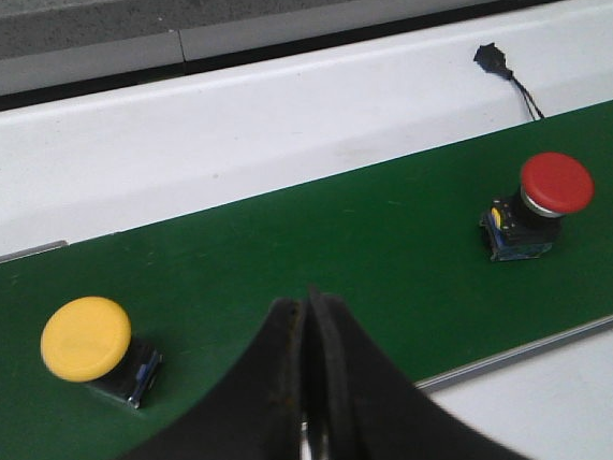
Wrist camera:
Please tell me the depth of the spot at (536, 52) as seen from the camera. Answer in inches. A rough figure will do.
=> 21 in
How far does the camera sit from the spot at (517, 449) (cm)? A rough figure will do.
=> 36 cm
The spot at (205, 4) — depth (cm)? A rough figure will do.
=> 42 cm
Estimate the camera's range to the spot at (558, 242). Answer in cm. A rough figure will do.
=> 35 cm
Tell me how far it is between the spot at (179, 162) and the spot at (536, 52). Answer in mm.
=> 365 mm
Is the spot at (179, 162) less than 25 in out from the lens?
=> yes
